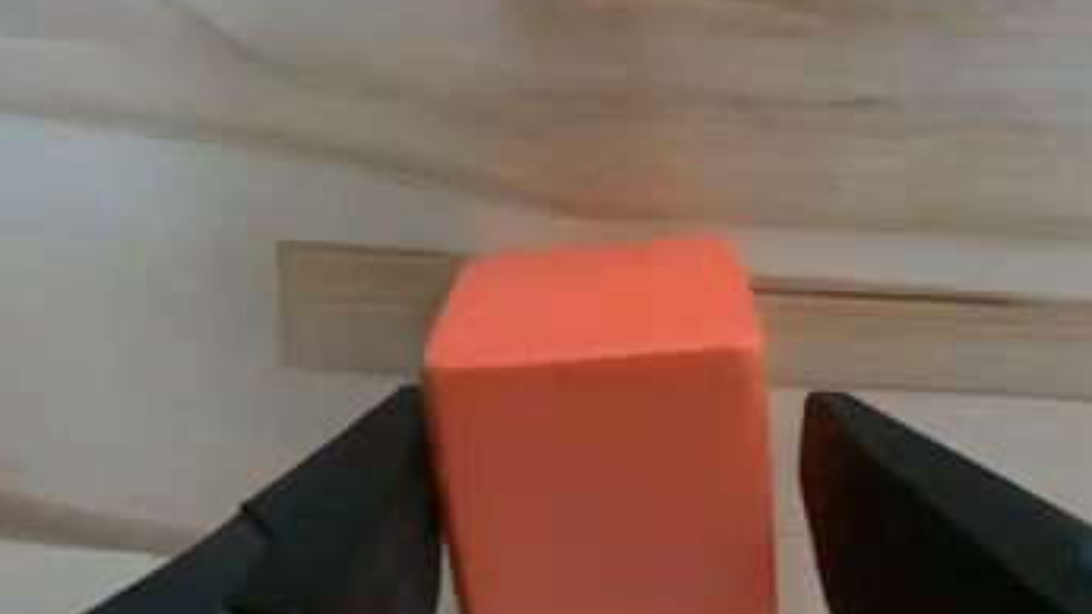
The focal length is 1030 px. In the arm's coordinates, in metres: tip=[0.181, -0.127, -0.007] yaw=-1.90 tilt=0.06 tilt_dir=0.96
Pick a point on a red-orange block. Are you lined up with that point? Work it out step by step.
Red-orange block: pixel (596, 390)
Spot straight below the gripper: (652, 440)
Offset right in the picture ≈ -0.006 m
Offset up in the picture ≈ 0.014 m
Picture right, in the arm's axes = (cos(yaw), sin(yaw)) = (cos(-1.90), sin(-1.90)) = (-0.323, -0.946)
Picture up, in the arm's axes = (-sin(yaw), cos(yaw)) = (0.946, -0.323)
Move = offset right × picture right + offset up × picture up = -0.006 × (-0.323, -0.946) + 0.014 × (0.946, -0.323) = (0.015, 0.001) m
Goal = tip + move = (0.181, -0.127) + (0.015, 0.001) = (0.196, -0.126) m
Distance to move = √(0.015² + 0.001²) = 0.015 m
Lined up (within 0.02 m)? 0.015 < 0.02, so yes
